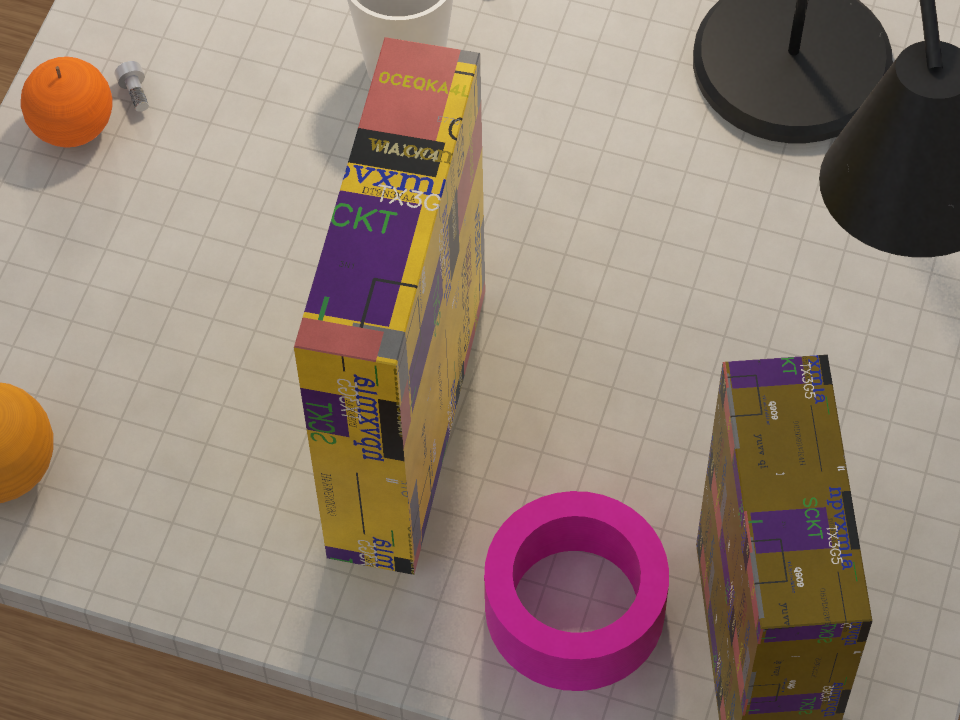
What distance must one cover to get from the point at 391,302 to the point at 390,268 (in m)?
0.021

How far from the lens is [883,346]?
1.576m

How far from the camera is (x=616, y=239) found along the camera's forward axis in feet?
5.314

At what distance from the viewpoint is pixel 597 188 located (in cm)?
164.0

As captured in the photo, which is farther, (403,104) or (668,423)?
(668,423)

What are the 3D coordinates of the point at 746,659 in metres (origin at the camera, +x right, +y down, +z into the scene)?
(0.142, 0.159, 1.299)

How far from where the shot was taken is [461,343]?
1525mm

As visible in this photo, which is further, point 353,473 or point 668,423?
point 668,423

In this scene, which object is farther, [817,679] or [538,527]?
[538,527]

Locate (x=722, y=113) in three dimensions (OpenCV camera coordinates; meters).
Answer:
(0.165, -0.167, 1.659)

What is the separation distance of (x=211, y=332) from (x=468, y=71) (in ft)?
1.019

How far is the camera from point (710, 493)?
141.0 centimetres

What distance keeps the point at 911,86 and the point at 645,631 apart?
376 millimetres

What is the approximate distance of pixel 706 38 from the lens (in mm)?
1680

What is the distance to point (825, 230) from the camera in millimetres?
1621

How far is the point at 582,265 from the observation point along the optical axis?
5.282ft

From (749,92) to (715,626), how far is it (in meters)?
0.408
